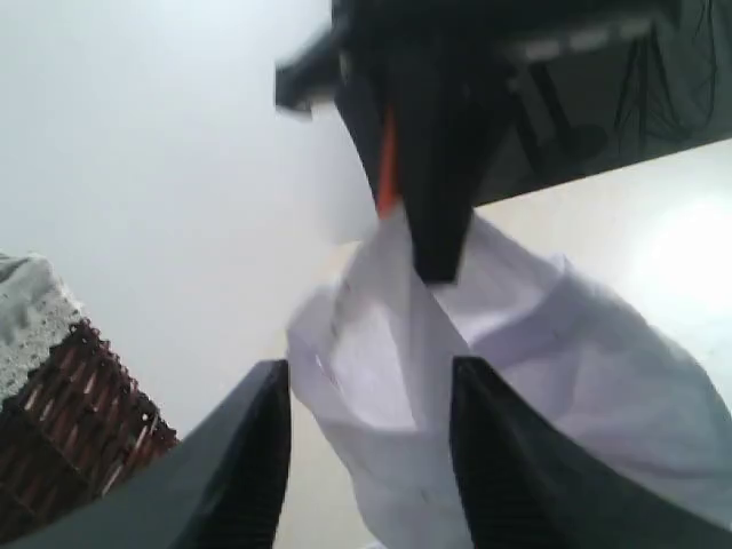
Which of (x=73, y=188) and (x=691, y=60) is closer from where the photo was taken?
(x=73, y=188)

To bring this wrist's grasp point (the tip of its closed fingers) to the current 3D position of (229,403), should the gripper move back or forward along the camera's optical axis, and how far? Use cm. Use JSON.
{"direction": "back", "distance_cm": 2.3}

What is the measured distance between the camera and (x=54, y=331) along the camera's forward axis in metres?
0.424

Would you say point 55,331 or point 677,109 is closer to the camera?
point 55,331

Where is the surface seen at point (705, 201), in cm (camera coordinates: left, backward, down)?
(-41.0, -68.4, -5.7)

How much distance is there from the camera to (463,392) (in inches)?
4.10

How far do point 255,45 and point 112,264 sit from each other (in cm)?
53.3

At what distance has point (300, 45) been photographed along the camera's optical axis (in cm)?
118.3

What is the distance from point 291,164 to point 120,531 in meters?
1.052

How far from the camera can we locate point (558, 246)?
76.4 cm

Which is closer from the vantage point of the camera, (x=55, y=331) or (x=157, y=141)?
(x=55, y=331)

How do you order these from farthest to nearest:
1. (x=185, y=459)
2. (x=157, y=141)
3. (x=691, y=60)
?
(x=691, y=60) → (x=157, y=141) → (x=185, y=459)

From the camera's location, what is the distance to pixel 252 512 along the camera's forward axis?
0.087m

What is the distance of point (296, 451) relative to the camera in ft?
2.265

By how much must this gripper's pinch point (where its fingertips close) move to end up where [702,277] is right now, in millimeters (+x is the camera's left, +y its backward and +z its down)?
(-348, -466, -3)

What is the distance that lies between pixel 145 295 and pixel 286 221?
1.093ft

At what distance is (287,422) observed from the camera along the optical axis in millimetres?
116

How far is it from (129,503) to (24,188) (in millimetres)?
722

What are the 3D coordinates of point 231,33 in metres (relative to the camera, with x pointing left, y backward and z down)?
(0.238, -1.019, -0.388)

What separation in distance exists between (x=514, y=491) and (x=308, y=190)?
106.2 cm

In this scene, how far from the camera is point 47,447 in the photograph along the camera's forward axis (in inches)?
15.82

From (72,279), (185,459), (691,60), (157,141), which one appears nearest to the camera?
(185,459)

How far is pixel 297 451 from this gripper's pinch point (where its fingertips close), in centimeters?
61.4

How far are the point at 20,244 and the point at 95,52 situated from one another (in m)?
0.297

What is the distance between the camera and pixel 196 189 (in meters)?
0.889

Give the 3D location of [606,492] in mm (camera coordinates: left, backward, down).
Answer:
(-29, -69, 29)

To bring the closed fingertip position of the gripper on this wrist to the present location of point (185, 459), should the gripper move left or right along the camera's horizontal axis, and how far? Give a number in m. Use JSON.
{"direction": "left", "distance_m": 0.026}
